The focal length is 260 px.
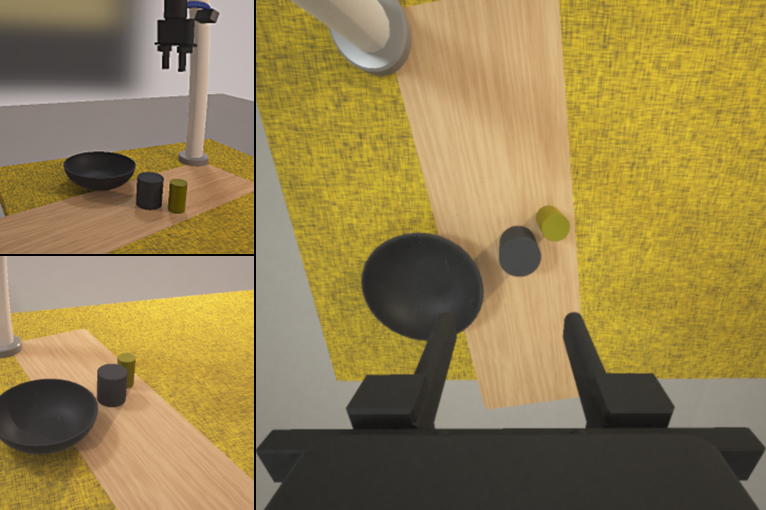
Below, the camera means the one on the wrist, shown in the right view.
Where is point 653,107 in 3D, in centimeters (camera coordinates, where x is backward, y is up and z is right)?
(-35.2, 20.0, 19.3)

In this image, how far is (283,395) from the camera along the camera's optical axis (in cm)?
144.9

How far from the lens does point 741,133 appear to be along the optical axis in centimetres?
36.7

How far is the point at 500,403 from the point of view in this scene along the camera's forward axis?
0.54m

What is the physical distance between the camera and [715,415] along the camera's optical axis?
1.60m

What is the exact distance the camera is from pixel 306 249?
0.41m

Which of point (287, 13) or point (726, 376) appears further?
point (726, 376)

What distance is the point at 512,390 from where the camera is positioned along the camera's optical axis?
52.4cm

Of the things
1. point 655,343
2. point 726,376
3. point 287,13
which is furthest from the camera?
point 726,376

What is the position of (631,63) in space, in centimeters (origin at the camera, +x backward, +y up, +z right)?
(-33.4, 24.6, 15.4)

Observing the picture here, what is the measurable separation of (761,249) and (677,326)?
0.18 m

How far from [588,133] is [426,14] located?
247 millimetres

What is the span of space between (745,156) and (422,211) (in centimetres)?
47.9

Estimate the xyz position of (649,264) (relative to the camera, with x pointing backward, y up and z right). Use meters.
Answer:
(-0.435, -0.016, 0.230)

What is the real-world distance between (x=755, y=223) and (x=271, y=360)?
6.583 feet

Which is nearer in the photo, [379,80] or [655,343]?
[379,80]

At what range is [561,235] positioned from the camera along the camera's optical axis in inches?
13.54

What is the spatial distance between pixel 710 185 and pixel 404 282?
1.641ft

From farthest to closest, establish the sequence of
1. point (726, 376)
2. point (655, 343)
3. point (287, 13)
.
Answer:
point (726, 376) > point (655, 343) > point (287, 13)

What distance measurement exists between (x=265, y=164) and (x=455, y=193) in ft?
3.72

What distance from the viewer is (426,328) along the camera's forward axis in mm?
425

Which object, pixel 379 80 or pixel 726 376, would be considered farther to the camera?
pixel 726 376

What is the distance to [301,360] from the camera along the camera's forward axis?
4.484 ft
